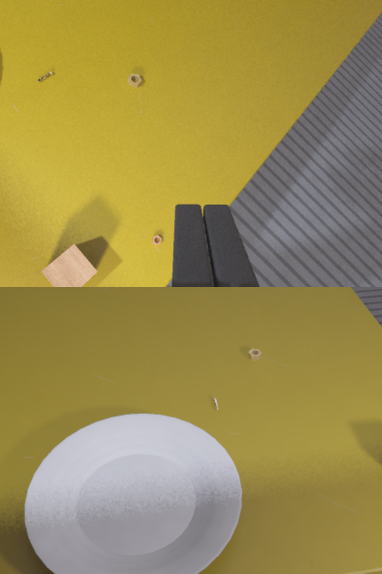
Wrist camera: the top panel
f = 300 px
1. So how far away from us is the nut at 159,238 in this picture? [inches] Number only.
13.7
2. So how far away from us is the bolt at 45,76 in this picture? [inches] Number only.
14.7
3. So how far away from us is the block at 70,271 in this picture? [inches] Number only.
11.1
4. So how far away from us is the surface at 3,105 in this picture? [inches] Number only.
13.7
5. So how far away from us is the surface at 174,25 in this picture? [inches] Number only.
18.6
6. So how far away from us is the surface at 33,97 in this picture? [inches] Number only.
14.2
